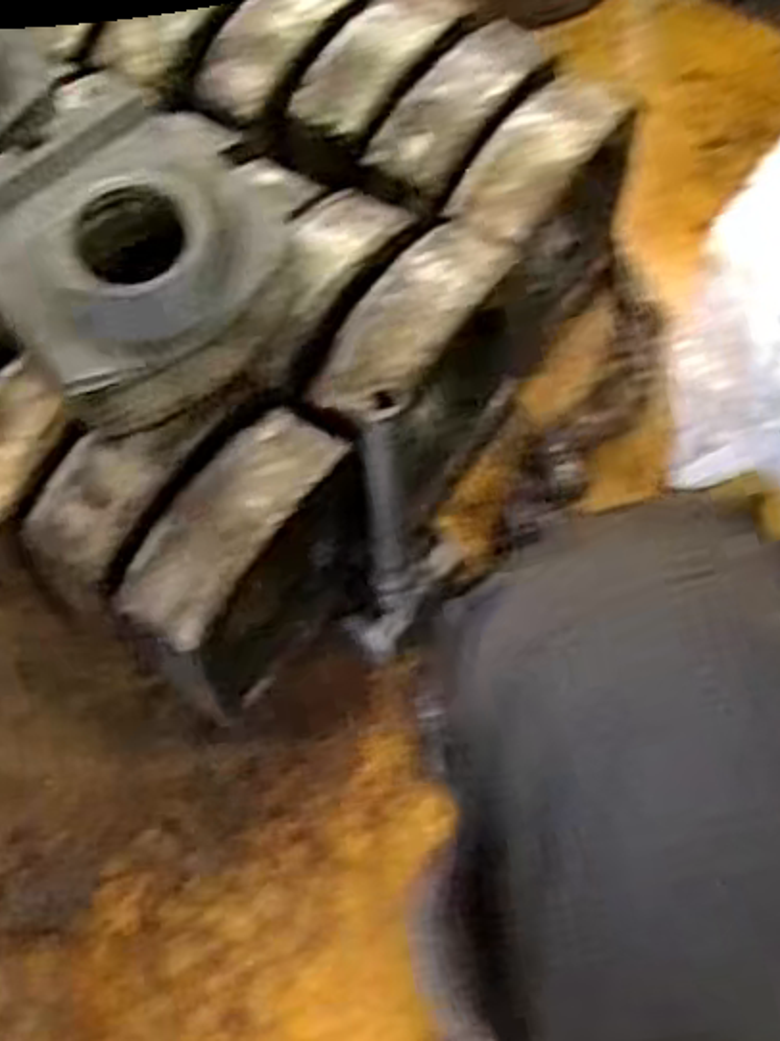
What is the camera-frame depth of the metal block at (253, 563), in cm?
78.5
